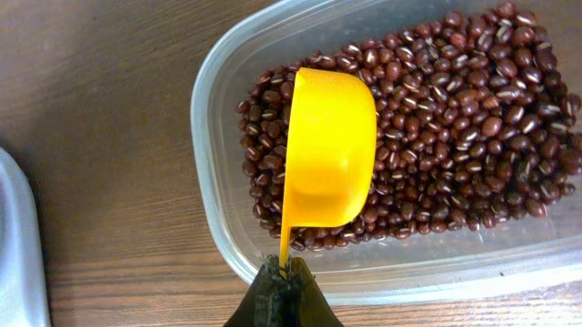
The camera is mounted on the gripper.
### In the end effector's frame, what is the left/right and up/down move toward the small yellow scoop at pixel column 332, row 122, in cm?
1.6 cm to the right; 4.0 cm up

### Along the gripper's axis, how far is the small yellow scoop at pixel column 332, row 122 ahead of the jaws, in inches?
about 1.3 in

